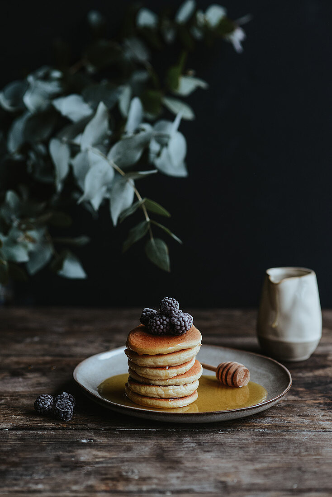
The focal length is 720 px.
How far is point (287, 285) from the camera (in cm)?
84.6
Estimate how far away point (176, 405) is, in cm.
69.6
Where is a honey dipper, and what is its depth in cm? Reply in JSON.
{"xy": [230, 373], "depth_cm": 75.0}
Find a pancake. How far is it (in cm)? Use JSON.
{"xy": [163, 357], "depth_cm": 68.9}
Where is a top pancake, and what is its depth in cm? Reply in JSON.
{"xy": [160, 341], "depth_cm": 70.0}
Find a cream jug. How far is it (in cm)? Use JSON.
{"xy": [289, 314], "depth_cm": 84.4}
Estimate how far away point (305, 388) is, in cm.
78.8
